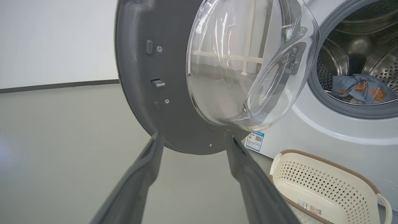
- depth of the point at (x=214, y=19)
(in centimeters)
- Somewhere near 22 cm.
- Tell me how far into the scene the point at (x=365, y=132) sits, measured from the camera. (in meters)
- It's 0.42 m away.
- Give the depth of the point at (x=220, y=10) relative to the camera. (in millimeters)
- I'd estimate 214 mm.
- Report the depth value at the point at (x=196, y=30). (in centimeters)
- Estimated at 22 cm.
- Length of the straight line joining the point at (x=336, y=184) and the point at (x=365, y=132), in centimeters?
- It comes to 19 cm.
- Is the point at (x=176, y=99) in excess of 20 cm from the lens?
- yes
